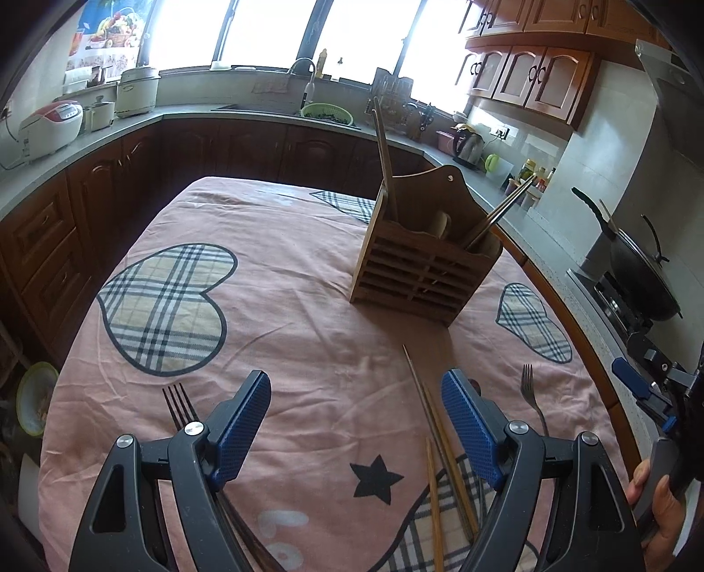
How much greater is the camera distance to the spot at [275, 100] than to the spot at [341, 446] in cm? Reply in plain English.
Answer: by 121.7 centimeters
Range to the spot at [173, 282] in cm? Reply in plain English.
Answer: I'd estimate 29.5 centimeters.
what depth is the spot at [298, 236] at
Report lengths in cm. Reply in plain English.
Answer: It's about 43.3 centimeters away.
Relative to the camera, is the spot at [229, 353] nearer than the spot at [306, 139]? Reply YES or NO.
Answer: YES
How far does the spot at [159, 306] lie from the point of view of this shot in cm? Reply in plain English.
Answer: Depth: 26.1 centimeters.
